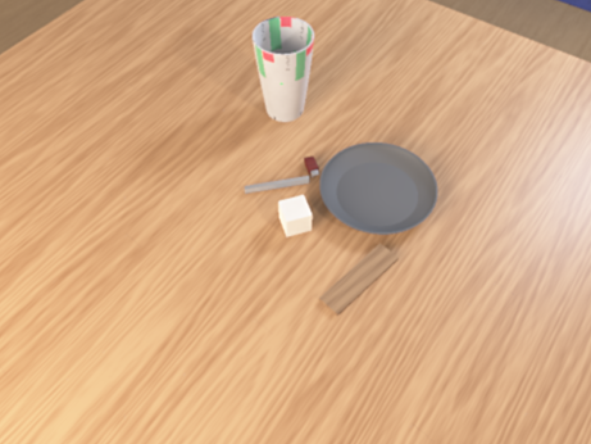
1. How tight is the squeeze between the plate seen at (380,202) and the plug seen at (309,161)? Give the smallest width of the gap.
roughly 1.0 centimetres
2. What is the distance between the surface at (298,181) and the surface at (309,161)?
roughly 3.3 centimetres
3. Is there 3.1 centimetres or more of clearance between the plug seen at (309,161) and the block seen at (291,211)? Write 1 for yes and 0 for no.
1
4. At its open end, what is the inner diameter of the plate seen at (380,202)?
roughly 12.6 centimetres
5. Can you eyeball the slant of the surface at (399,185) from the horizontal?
roughly 0 deg
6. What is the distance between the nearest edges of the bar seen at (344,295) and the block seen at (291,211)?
roughly 6.5 centimetres
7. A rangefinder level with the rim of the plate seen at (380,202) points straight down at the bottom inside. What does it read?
roughly 1.3 centimetres
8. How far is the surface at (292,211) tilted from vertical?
roughly 90 deg
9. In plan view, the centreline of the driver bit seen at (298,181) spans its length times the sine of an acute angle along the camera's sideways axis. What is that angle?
roughly 79 deg
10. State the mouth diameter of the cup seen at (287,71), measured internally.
roughly 6.5 centimetres
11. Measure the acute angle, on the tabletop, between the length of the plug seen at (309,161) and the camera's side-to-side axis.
roughly 73 deg
